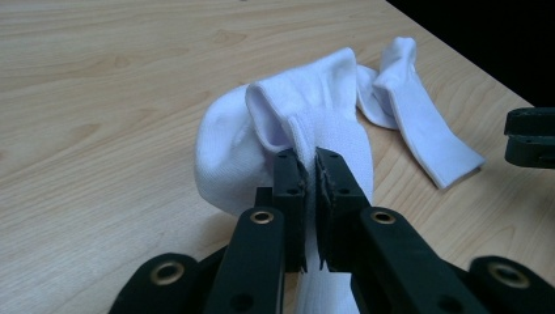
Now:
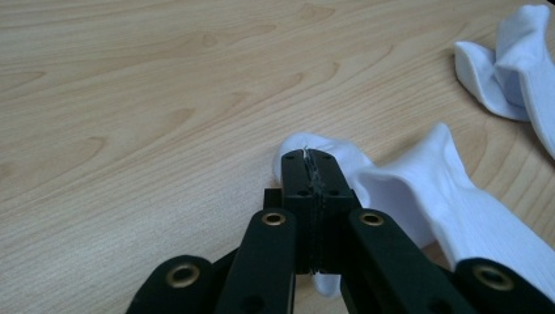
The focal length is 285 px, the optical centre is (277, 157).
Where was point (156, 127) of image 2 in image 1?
[58, 141]
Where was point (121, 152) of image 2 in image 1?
[18, 165]
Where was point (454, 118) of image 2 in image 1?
hidden
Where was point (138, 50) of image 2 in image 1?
[46, 70]
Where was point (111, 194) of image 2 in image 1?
[3, 204]
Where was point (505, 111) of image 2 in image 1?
[383, 122]
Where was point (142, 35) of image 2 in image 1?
[51, 56]
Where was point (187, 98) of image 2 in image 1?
[94, 114]
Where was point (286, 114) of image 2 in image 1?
[188, 127]
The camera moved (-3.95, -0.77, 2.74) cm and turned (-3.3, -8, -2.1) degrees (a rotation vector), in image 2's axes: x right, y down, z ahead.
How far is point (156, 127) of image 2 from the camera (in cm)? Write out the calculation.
Same point in image 1: (58, 141)
Lens distortion: small
Without the rotation = (58, 141) rotated by (3.3, 8, 2.1) degrees = (115, 120)
Parallax in x = 115 - 156 = -41 px
Pixels from centre = 115 - 277 = -162 px
Depth = (focal length × move right - pixels from centre × move ahead) / parallax = (285 × (-3.95) - (-162) × 2.74) / (-41) = (-1125.75 - (-443.88)) / (-41) = -681.87 / (-41) = 16.6 cm
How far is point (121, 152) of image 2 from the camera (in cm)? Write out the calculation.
Same point in image 1: (18, 165)
Lens distortion: small
Without the rotation = (18, 165) rotated by (3.3, 8, 2.1) degrees = (83, 141)
Parallax in x = 83 - 121 = -38 px
Pixels from centre = 83 - 277 = -194 px
Depth = (focal length × move right - pixels from centre × move ahead) / parallax = (285 × (-3.95) - (-194) × 2.74) / (-38) = (-1125.75 - (-531.56)) / (-38) = -594.19 / (-38) = 15.6 cm
